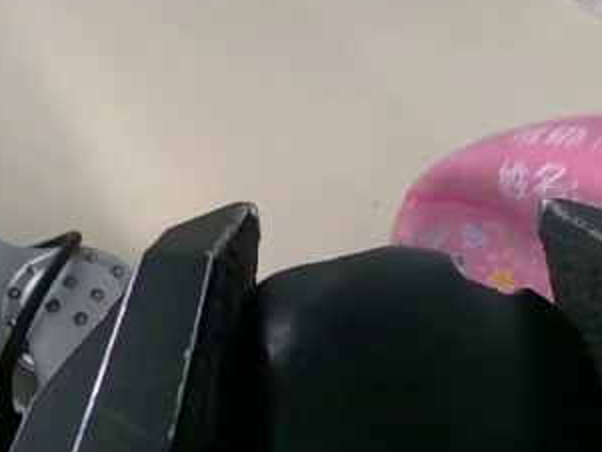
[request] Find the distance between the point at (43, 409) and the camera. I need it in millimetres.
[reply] 64 millimetres
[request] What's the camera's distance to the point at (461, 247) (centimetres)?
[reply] 32.6 centimetres
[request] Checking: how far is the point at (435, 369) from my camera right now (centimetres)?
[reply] 7.8 centimetres
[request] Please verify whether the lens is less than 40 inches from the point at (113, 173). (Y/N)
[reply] Y
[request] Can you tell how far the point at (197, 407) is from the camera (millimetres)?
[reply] 66 millimetres
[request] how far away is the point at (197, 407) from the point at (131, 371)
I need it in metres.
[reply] 0.006 metres
